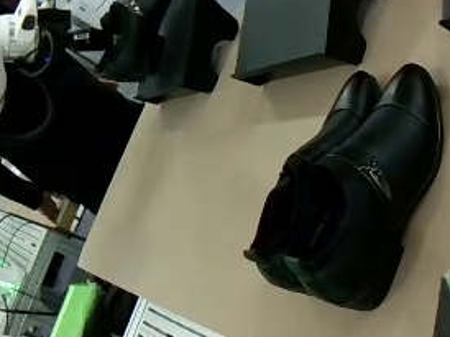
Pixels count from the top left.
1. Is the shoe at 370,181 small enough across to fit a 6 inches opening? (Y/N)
Y
